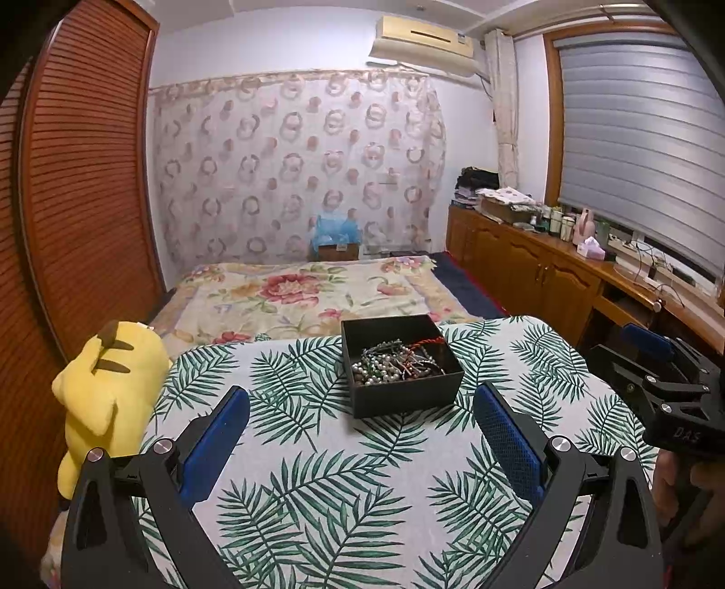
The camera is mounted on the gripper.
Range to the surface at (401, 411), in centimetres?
31.0

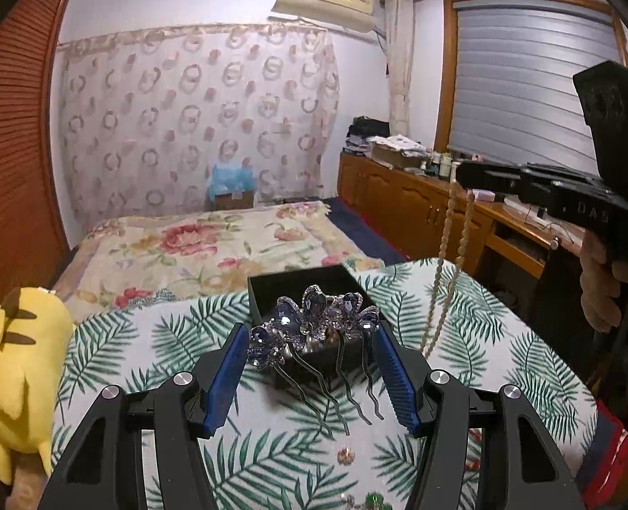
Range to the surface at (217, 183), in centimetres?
188.5

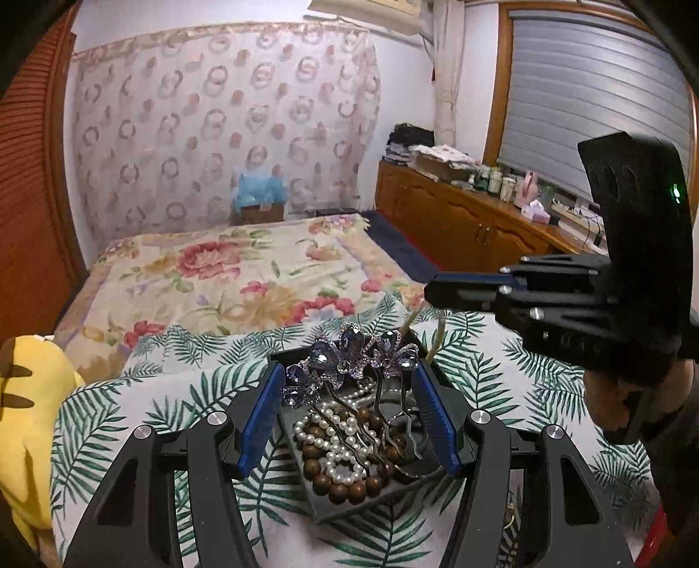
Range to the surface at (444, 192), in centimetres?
151.1

